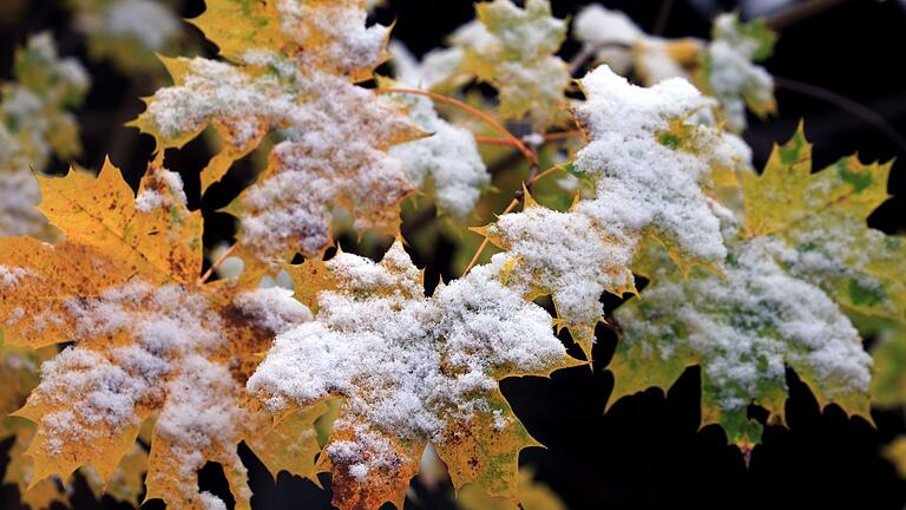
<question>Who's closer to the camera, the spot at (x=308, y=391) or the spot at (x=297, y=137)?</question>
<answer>Of the spot at (x=308, y=391) and the spot at (x=297, y=137), the shallower in depth is the spot at (x=308, y=391).</answer>
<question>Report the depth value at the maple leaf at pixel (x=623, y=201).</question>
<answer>The z-distance from the camera to the maple leaf at pixel (x=623, y=201) is 40.9cm.</answer>
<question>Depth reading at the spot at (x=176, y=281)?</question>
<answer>From the viewpoint of this photo, the spot at (x=176, y=281) is 42.5cm away.</answer>
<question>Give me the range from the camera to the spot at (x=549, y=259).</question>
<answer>The camera sees the spot at (x=549, y=259) at a depth of 39.1cm.</answer>
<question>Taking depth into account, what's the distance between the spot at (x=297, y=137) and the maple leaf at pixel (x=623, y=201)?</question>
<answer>The actual distance between the spot at (x=297, y=137) and the maple leaf at pixel (x=623, y=201) is close to 12.2cm.</answer>
